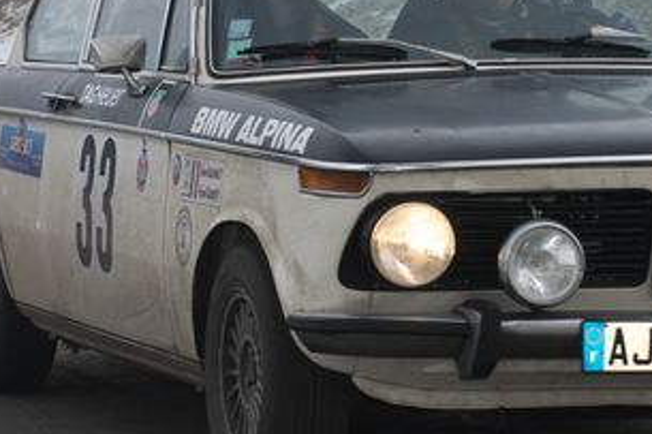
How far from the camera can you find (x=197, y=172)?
6.24 metres

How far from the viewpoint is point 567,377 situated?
5.52 metres

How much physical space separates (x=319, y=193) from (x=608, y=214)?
0.63 m

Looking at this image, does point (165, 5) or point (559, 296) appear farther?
point (165, 5)

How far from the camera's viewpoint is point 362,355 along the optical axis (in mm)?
5469

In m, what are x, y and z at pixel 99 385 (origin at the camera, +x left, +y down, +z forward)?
(0.71, 0.53, 8.15)

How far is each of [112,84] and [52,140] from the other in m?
0.37

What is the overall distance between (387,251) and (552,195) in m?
0.38

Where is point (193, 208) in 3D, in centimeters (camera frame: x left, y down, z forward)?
(32, -2, 623)

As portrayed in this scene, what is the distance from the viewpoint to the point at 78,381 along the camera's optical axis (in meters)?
8.24

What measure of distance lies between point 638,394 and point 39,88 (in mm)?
2693

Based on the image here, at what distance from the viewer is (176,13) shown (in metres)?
6.96

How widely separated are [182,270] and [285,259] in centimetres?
70

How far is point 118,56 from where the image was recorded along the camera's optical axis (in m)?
6.93

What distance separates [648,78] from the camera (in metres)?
6.56

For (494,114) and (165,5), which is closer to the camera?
(494,114)

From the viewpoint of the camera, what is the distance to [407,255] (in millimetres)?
5487

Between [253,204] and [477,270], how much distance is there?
595mm

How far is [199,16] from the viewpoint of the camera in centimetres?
674

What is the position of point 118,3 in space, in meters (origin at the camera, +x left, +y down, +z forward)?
(0.61, -0.63, 7.56)

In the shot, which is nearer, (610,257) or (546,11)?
(610,257)
